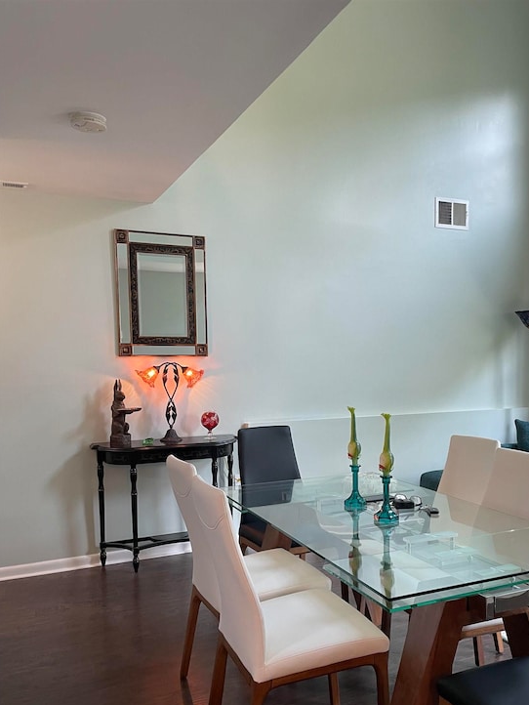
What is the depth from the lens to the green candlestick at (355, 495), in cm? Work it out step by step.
Opposite edges: (354, 464), (354, 512)
Physical size across the view ≈ 22.1 cm
Size in the image = 512 − 464 = 48 px
Focal length ≈ 600 px
Distance = focal length × physical size ÷ size in the image = 600 × 22.1 ÷ 48 = 276.2 cm
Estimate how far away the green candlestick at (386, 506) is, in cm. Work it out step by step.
Opposite edges: (386, 474), (386, 527)
Physical size across the view ≈ 21.8 cm
Size in the image = 527 − 474 = 53 px
Distance = focal length × physical size ÷ size in the image = 600 × 21.8 ÷ 53 = 246.8 cm
